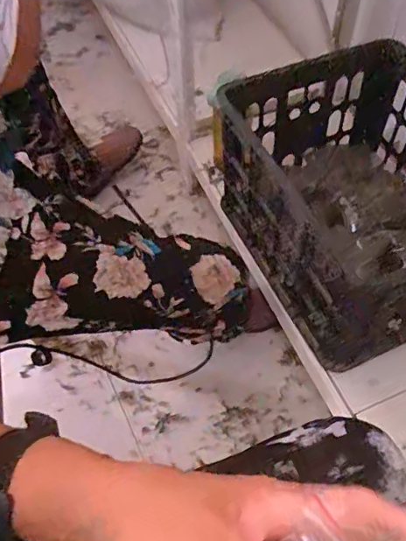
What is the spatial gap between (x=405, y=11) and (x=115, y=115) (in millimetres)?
746

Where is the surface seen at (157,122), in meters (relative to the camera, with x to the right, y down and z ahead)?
(-0.118, -0.396, 1.472)

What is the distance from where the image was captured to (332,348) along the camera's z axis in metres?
0.861

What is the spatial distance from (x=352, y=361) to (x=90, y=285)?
0.472 metres

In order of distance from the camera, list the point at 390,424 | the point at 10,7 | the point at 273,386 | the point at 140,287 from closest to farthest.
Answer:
the point at 10,7 → the point at 140,287 → the point at 390,424 → the point at 273,386

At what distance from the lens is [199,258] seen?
0.629 metres

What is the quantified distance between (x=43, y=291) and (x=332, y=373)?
504 mm

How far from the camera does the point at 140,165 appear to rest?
135.3cm

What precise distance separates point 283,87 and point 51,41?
91.8cm

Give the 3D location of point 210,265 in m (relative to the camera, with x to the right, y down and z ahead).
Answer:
(0.010, -0.005, 0.630)

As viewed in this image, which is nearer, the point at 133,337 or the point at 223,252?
the point at 223,252

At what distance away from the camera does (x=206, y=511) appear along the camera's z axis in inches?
8.29

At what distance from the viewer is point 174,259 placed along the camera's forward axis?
2.028 ft

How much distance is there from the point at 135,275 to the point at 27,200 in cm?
14.0

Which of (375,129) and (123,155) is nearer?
(375,129)

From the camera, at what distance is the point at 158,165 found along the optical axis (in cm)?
135.3

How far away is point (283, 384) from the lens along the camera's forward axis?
38.82 inches

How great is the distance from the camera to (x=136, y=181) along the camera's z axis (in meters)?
1.360

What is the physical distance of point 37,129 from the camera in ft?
3.454

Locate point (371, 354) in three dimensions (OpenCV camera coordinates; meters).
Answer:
(0.274, 0.136, 0.838)

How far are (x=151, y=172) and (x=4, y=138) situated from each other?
1.339 feet

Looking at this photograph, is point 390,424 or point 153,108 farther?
point 153,108

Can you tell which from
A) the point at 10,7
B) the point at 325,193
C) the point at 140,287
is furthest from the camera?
the point at 325,193
